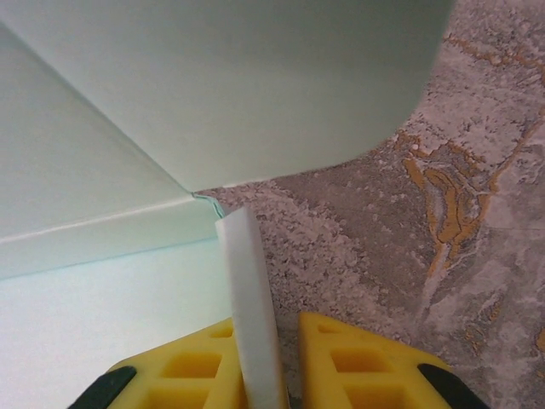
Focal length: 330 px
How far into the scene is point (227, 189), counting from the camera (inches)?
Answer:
about 4.3 in
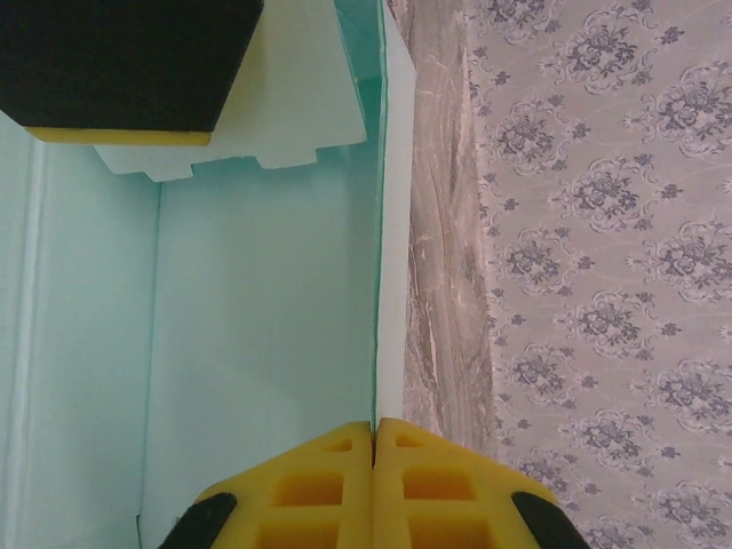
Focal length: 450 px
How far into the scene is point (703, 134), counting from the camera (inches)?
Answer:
about 13.2 in
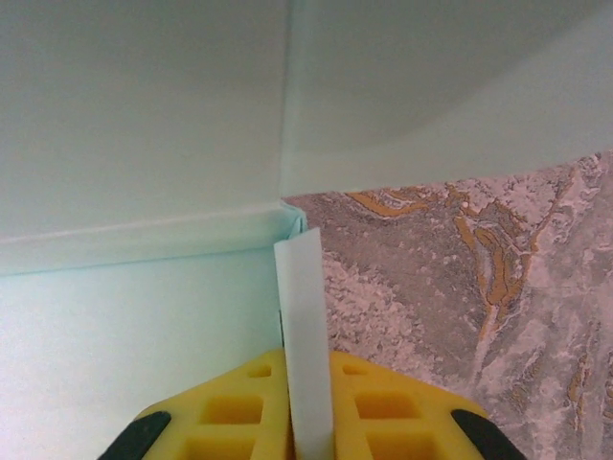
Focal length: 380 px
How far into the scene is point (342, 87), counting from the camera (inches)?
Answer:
about 4.2 in
